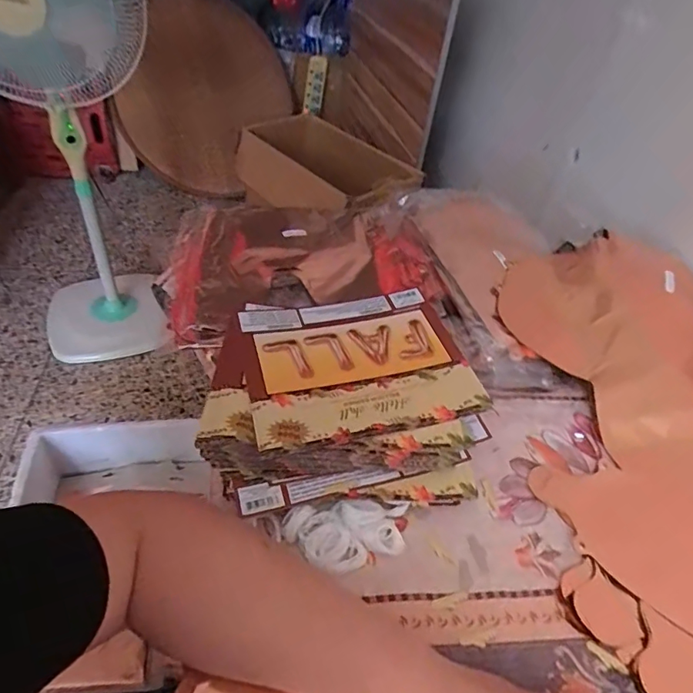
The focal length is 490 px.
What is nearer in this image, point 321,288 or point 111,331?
point 321,288

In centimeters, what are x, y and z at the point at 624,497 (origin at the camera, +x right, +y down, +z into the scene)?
(24.1, 13.2, 42.6)

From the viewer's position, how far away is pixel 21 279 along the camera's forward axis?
1.432 meters

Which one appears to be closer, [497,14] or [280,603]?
[280,603]

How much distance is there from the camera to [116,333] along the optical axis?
4.478ft

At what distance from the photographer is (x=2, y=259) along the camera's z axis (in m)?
1.506

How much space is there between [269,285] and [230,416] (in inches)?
8.51

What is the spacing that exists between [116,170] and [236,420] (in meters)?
1.848

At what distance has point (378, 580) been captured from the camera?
1.185 feet

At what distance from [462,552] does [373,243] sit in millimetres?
376

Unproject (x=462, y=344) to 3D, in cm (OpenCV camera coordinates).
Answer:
(12.1, -0.2, 51.2)

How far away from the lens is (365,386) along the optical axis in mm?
424

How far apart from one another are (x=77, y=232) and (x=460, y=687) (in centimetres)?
171.1

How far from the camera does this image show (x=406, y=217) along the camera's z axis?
0.624 metres

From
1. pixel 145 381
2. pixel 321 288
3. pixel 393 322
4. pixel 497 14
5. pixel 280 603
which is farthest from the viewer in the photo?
pixel 145 381

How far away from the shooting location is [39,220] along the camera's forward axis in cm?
158.2

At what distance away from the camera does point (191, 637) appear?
11.66 inches

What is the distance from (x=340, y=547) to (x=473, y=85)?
1.239 m

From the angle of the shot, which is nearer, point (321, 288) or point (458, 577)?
point (458, 577)

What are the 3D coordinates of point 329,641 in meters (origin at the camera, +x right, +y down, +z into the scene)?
(-0.010, 0.178, 0.294)

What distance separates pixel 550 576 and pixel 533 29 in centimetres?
118.5

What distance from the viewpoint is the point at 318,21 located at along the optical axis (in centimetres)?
183.8

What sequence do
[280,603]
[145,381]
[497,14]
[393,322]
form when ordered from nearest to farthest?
[280,603]
[393,322]
[497,14]
[145,381]
